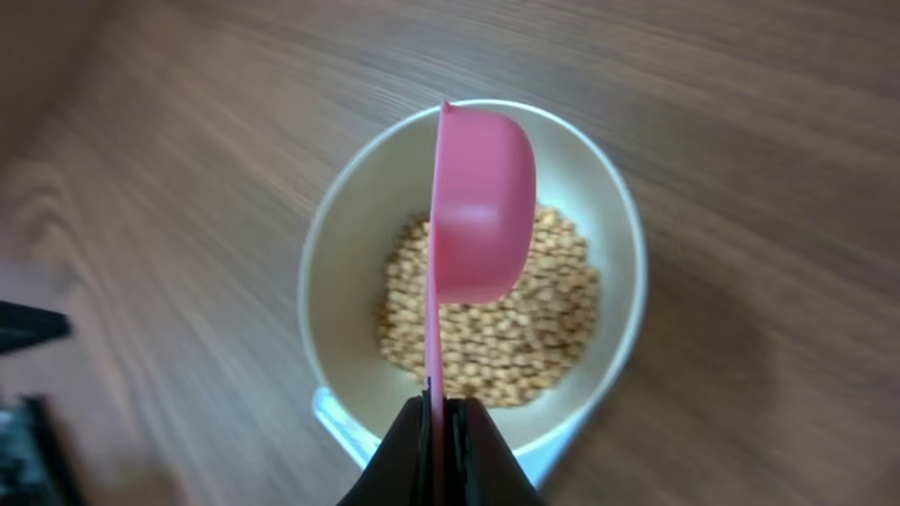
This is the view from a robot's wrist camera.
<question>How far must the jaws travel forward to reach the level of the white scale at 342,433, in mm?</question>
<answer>Estimated 159 millimeters.</answer>
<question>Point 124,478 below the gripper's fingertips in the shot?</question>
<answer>Yes.</answer>
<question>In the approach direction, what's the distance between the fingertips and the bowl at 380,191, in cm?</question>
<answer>Estimated 17.8 centimeters.</answer>
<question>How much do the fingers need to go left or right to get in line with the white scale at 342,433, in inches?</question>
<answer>That's 2.8 inches to the left.</answer>
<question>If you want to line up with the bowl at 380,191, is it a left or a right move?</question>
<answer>I'm going with left.</answer>
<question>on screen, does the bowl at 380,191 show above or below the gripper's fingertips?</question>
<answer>The bowl at 380,191 appears above the gripper's fingertips in the photo.</answer>
